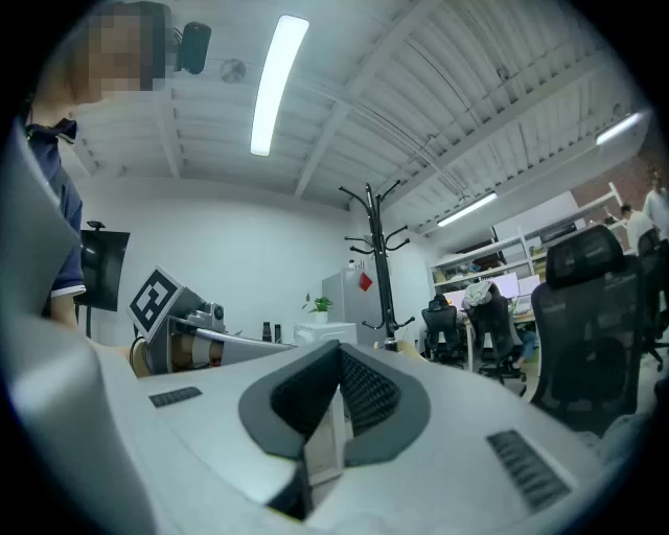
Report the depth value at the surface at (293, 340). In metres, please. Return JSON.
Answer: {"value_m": 1.590}
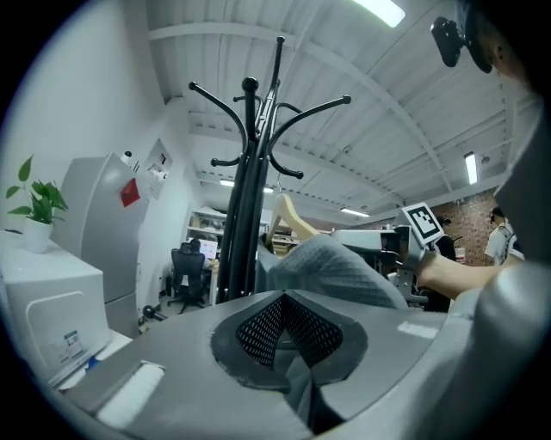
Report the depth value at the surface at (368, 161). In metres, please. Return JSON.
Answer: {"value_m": 2.001}
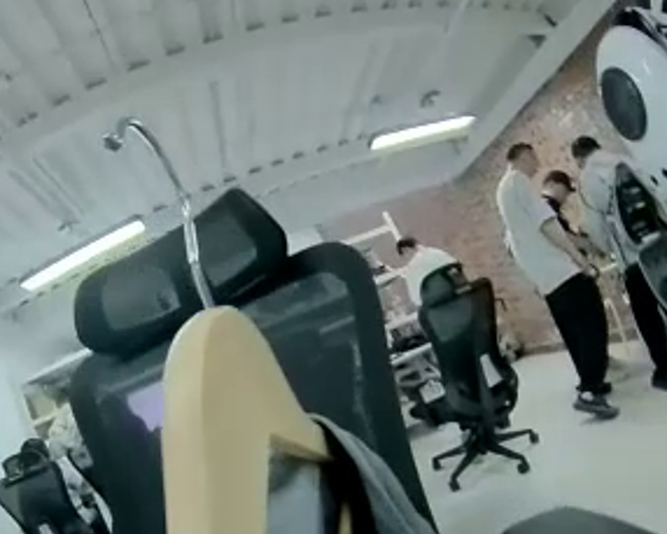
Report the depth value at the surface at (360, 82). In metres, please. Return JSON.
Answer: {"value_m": 3.048}
